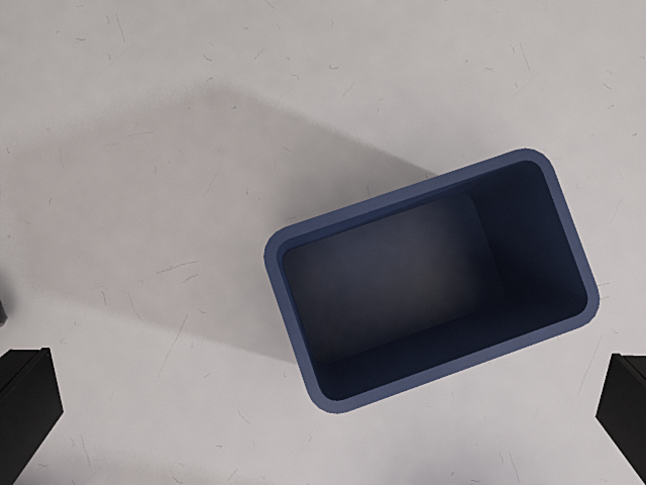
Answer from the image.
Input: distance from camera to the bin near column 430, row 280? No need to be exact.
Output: About 24 cm
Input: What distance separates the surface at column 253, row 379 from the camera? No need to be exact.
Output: About 24 cm
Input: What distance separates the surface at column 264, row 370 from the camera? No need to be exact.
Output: About 24 cm
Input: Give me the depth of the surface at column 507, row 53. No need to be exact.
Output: About 26 cm
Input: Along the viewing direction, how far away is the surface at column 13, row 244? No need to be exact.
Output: About 24 cm
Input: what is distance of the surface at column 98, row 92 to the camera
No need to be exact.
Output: About 24 cm
